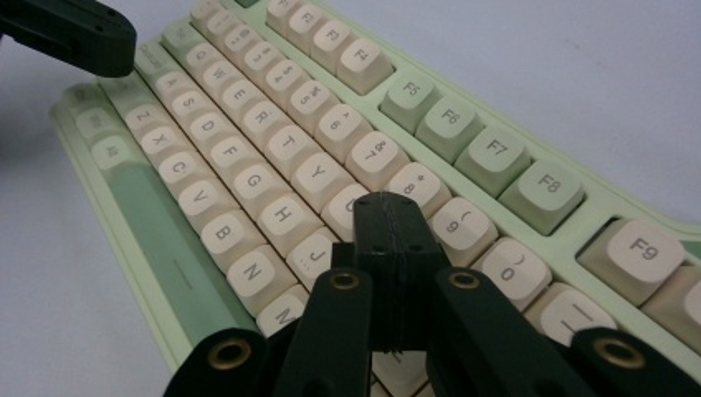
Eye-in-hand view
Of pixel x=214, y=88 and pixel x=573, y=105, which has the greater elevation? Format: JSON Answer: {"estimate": "pixel x=214, y=88"}
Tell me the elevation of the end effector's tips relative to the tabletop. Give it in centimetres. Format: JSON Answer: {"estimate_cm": 3.4}
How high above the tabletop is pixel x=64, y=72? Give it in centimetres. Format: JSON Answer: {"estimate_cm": 0.0}
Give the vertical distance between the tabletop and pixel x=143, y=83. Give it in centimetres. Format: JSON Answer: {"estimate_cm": 2.6}
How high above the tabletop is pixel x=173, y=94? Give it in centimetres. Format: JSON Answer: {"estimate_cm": 3.0}
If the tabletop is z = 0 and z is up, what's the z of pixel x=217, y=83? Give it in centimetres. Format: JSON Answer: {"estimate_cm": 3.0}
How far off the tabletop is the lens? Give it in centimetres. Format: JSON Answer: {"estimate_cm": 13.4}
